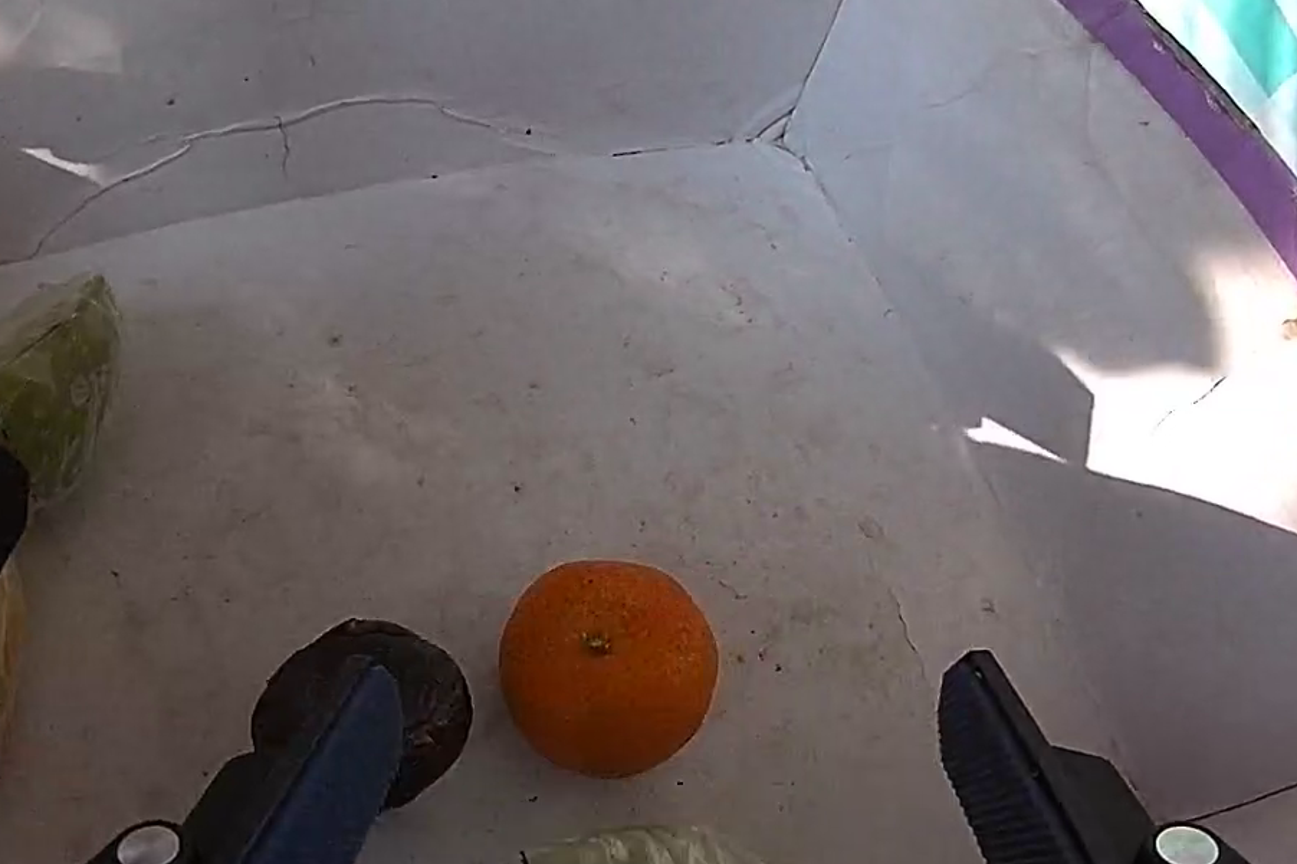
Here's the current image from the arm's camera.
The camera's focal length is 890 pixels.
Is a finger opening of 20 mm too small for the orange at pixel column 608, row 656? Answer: Yes
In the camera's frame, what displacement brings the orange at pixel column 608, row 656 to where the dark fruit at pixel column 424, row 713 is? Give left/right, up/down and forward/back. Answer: Left: 32 mm, down: 10 mm and back: 7 mm
